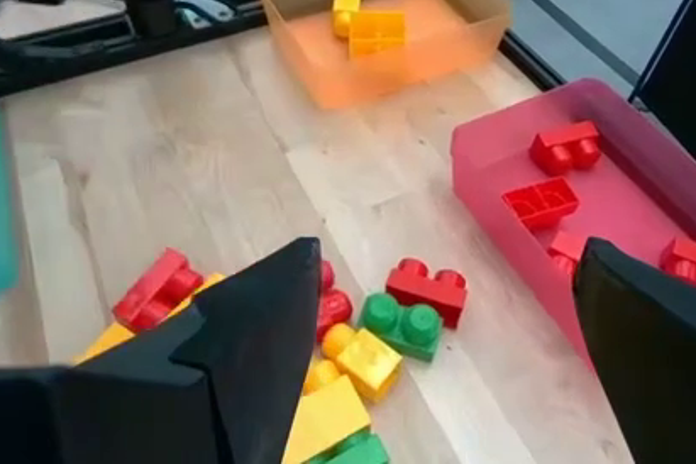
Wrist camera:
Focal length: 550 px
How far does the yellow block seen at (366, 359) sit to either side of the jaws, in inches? 1.4 in to the left or so.
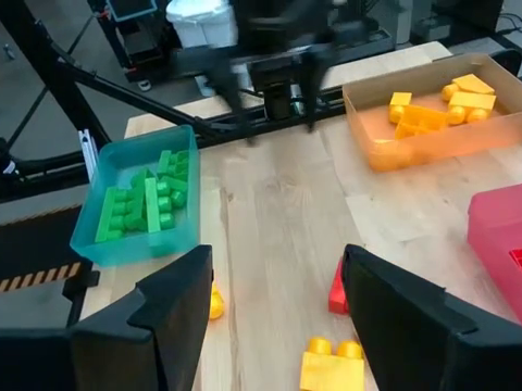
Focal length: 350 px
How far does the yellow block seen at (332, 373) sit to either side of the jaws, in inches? 2.9 in to the right or so.
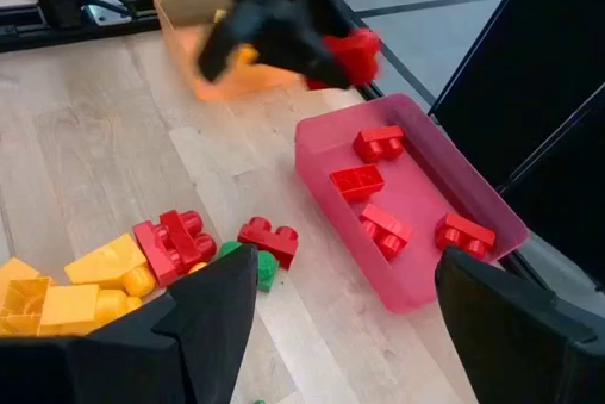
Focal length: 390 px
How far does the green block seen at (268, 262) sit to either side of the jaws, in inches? 2.2 in to the left or so.
